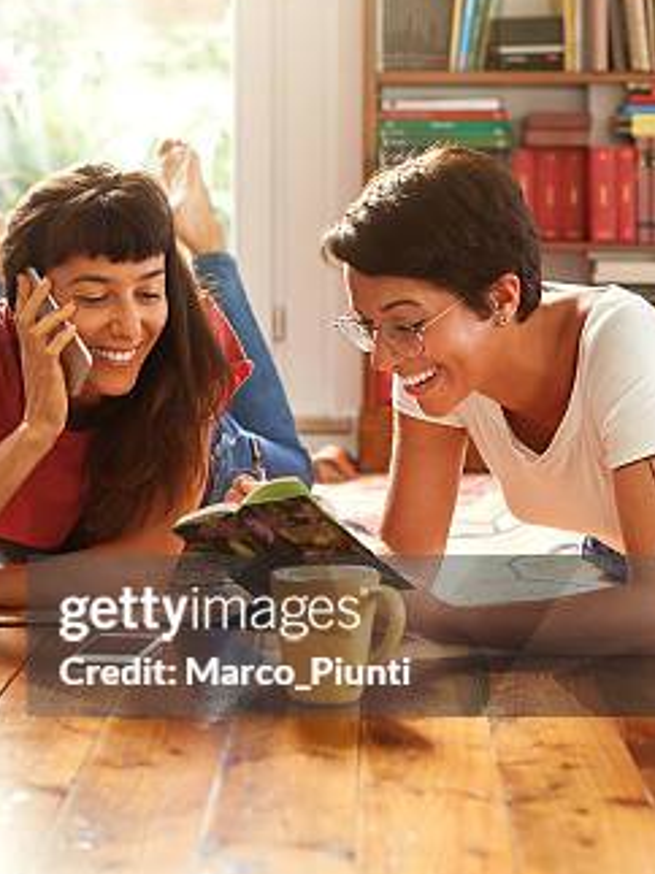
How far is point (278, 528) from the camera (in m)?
1.60
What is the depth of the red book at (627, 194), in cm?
489.1
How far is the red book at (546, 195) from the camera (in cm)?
493.0
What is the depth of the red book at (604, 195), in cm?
489.1
